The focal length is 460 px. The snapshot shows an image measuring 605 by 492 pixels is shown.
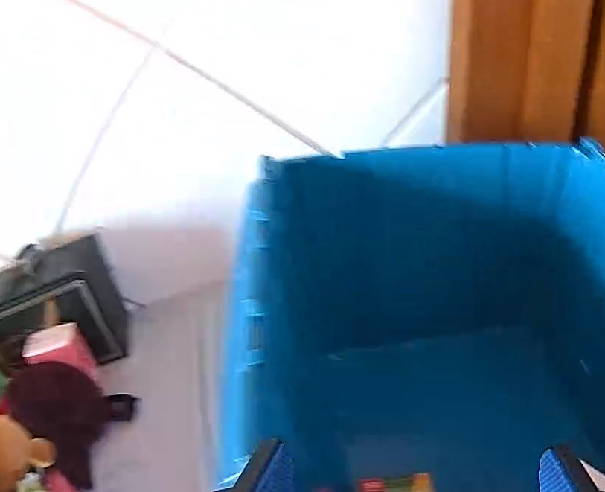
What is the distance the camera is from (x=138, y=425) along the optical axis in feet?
1.89

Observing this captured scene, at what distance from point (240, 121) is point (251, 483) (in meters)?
0.65

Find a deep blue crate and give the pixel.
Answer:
(451, 245)

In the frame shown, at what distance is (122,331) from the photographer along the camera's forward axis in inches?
27.92

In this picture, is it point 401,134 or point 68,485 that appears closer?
point 68,485

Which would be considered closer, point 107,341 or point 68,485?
point 68,485

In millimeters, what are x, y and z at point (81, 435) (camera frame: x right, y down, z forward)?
(-320, 238, 545)

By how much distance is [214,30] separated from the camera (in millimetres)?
611

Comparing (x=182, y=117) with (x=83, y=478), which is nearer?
(x=83, y=478)

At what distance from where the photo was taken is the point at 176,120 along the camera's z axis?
2.164 feet

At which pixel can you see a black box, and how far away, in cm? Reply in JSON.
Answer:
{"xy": [42, 295], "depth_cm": 59.0}

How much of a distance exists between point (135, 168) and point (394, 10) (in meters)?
0.44

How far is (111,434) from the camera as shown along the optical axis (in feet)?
1.87

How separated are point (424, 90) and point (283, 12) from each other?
247 mm

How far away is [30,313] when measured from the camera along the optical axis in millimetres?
588

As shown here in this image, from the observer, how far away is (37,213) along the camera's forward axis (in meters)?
0.65

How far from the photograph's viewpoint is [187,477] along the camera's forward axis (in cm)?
50.3

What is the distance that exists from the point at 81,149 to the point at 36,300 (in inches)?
8.77

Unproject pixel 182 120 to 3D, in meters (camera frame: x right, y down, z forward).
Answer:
(-0.185, -0.189, 0.661)
